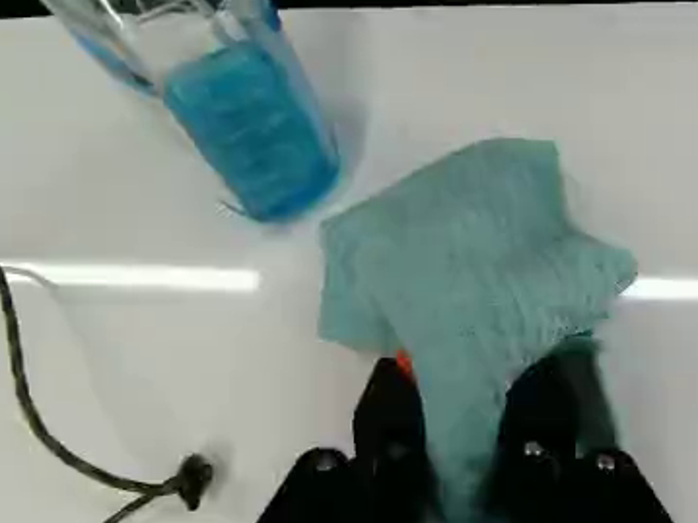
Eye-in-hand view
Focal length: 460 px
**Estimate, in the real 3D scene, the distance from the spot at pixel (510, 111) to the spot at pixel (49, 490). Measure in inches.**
11

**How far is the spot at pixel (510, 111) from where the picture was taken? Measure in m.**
0.25

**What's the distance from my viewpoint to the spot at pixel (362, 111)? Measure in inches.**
11

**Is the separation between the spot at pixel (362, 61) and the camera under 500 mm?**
Yep.

